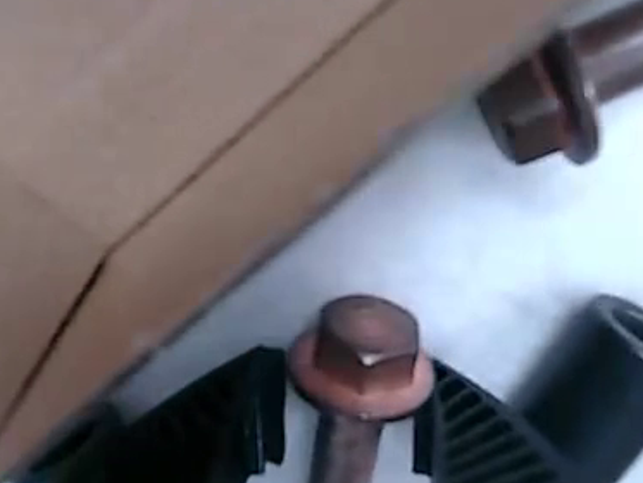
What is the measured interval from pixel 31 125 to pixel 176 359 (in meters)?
0.048

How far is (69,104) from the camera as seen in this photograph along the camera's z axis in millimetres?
117

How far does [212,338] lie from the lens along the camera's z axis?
138 millimetres

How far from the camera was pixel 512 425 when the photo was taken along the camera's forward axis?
11.1cm

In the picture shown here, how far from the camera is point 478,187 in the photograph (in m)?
0.124

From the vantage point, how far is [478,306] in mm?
131

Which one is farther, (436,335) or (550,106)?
(436,335)

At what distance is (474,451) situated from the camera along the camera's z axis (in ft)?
0.346

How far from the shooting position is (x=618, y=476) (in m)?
0.127

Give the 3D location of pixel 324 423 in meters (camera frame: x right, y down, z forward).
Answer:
(0.001, 0.029, 0.122)

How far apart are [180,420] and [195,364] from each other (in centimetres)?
2.8

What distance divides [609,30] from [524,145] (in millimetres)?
18

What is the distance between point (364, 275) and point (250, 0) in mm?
47

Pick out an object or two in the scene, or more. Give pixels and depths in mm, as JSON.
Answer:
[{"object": "bolt", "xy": [343, 480], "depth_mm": 128}, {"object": "box", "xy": [118, 57], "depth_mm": 113}]

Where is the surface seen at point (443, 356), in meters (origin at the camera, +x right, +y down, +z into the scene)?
(0.021, 0.020, 0.136)

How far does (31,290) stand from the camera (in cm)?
11.0

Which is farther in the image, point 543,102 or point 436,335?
point 436,335
